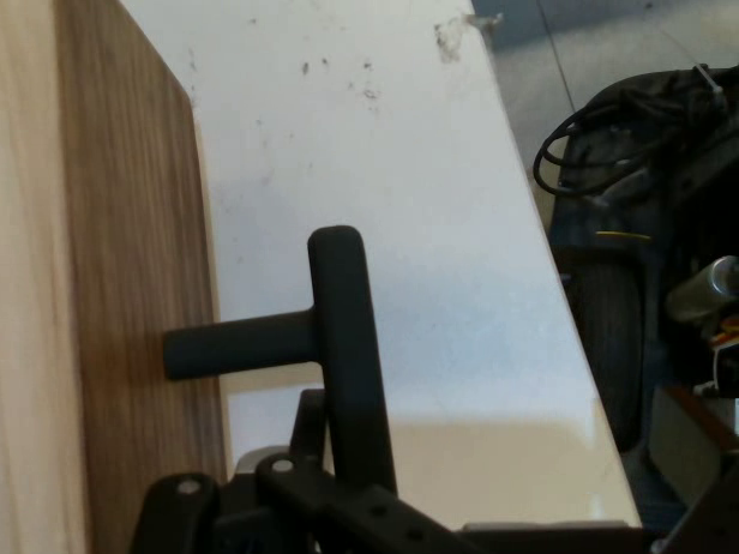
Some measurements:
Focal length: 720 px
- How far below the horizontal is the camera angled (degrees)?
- approx. 79 deg
